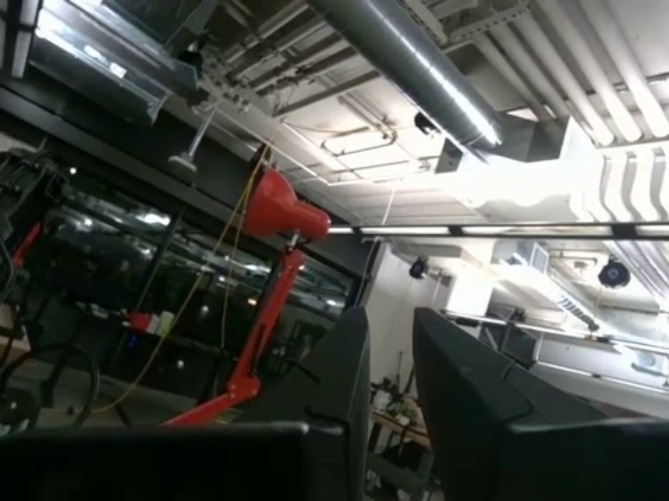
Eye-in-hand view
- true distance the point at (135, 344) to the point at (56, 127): 2.14 m.
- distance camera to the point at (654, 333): 4.60 m.
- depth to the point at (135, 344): 4.32 m.
